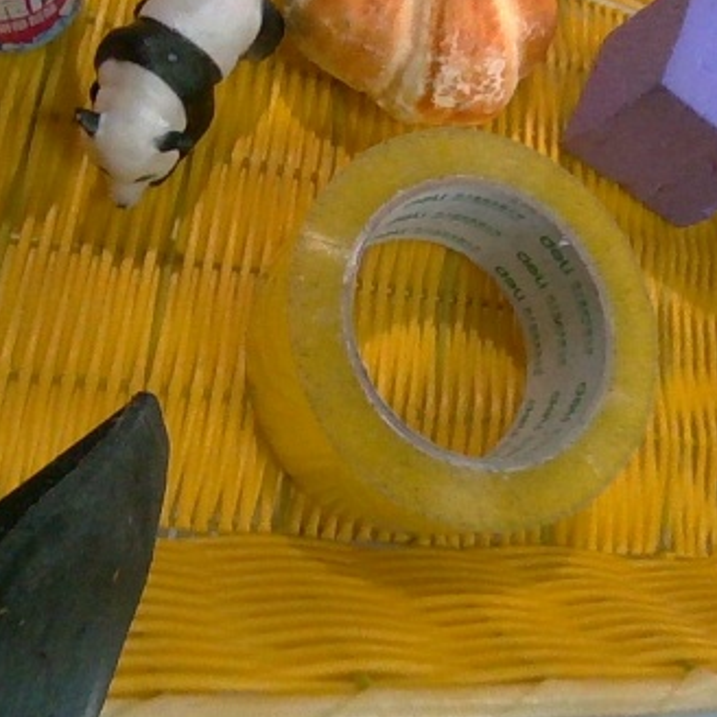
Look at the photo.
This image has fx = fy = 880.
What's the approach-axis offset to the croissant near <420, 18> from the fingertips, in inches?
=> Roughly 7.3 in
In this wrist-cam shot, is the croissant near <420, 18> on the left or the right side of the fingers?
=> Left
